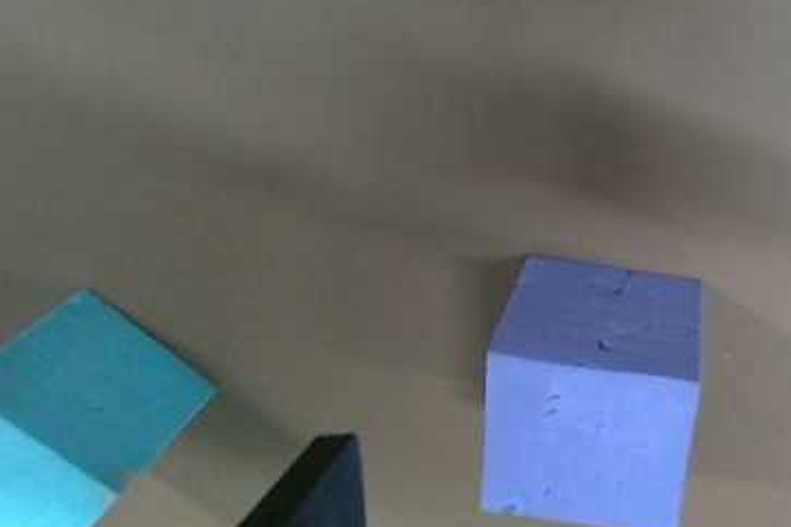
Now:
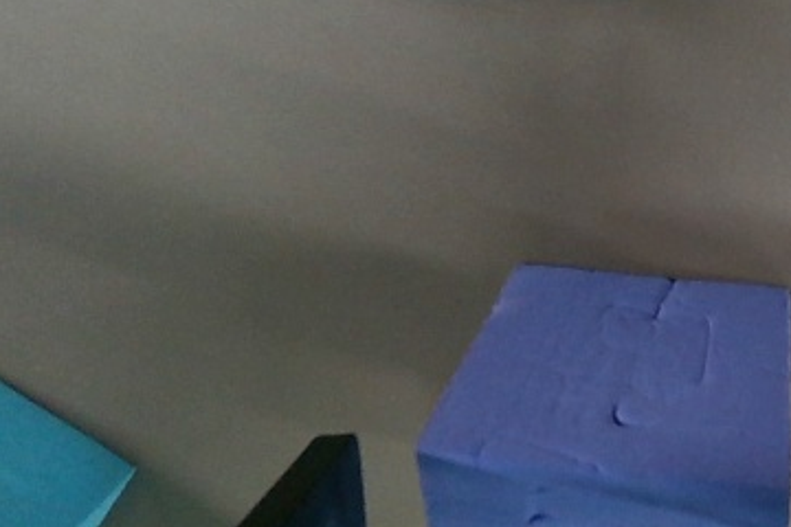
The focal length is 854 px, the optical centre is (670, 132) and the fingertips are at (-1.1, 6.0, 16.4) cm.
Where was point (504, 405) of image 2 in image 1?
[536, 333]
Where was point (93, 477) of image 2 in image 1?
[182, 395]
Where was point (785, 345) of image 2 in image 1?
[699, 313]
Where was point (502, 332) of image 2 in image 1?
[527, 293]
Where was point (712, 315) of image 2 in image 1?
[656, 293]
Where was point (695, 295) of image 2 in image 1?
[645, 281]
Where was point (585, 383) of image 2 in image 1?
[582, 324]
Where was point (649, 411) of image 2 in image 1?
[621, 342]
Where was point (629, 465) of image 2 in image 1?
[611, 368]
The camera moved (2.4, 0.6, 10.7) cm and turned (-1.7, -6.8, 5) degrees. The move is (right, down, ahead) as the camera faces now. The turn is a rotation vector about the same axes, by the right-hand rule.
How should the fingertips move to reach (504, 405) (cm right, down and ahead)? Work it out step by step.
Match in image 1: (536, 333)
Lens distortion: small
Without the rotation = (536, 333) rotated by (1.7, 6.8, -5) degrees = (655, 311)
Disparity in x = 655 − 504 = 151 px
Pixels from centre = 655 − 670 = -15 px
Depth = (focal length × move right − pixels from centre × move ahead) ÷ disparity = (854 × 2.4 − (-15) × 10.7) ÷ 151 = (2049.6 − (-160.5)) ÷ 151 = 2210.1 ÷ 151 = 14.6 cm
Right of the camera = (x − centre x) × depth ÷ focal length = (504 − 670) × 14.6 ÷ 854 = -2.8 cm
Down from the camera = (y − centre y) × depth ÷ focal length = (405 − 132) × 14.6 ÷ 854 = 4.7 cm
Offset = (right, down, depth) − fingertips = (-2.8, 4.7, 14.6) − (-1.1, 6.0, 16.4) = (-1.7, -1.3, -1.8) cm
Would the fingertips close on that exact spot? maybe
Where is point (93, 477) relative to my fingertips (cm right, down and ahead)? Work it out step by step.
Match in image 1: (182, 395)
Lens distortion: small
Without the rotation = (182, 395) rotated by (1.7, 6.8, -5) degrees = (333, 388)
Disparity in x = 333 − 93 = 240 px
Pixels from centre = 333 − 670 = -337 px
Depth = (focal length × move right − pixels from centre × move ahead) ÷ disparity = (854 × 2.4 − (-337) × 10.7) ÷ 240 = (2049.6 − (-3605.9)) ÷ 240 = 5655.5 ÷ 240 = 23.6 cm
Right of the camera ≈ -16.2 cm
Down from the camera ≈ 9.7 cm
Offset = (right, down, depth) − fingertips = (-16.2, 9.7, 23.6) − (-1.1, 6.0, 16.4) = (-15.1, 3.7, 7.2) cm
Would the fingertips close on that exact spot? no
